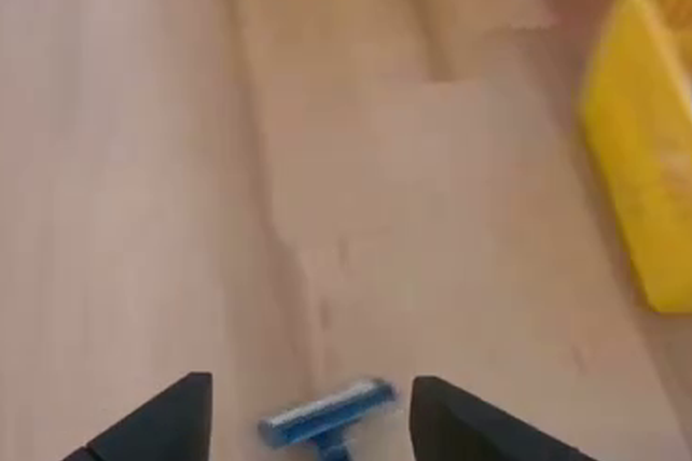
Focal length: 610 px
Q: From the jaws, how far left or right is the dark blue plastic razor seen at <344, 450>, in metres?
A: 0.011 metres to the right
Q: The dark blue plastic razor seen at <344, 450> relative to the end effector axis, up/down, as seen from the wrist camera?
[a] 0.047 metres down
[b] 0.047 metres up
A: [a] 0.047 metres down
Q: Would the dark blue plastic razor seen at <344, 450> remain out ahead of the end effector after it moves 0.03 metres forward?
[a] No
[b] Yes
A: [b] Yes
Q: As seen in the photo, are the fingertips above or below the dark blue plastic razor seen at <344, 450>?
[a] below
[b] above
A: [b] above
